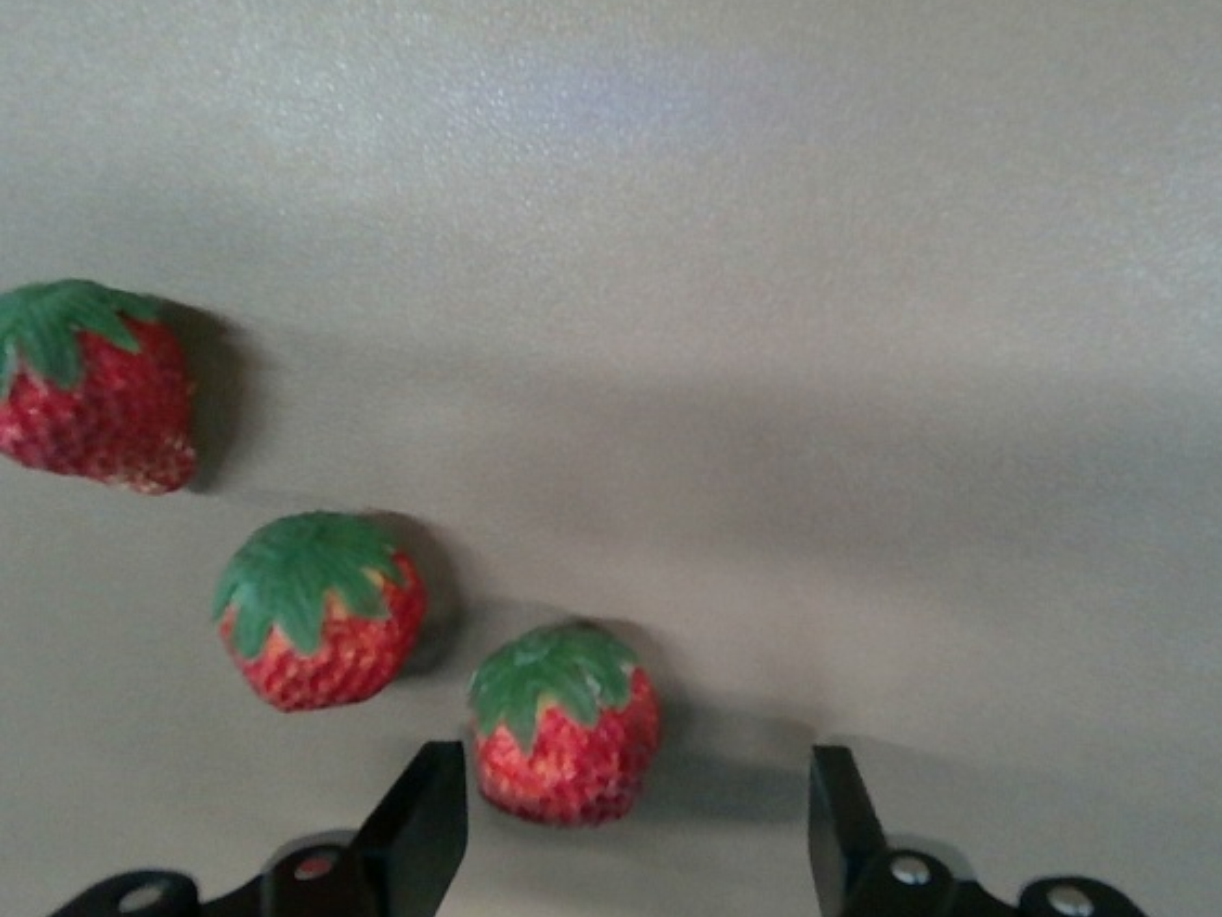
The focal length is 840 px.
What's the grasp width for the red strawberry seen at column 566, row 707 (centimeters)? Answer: 3.0 cm
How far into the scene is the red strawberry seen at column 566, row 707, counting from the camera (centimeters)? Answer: 13.1 cm
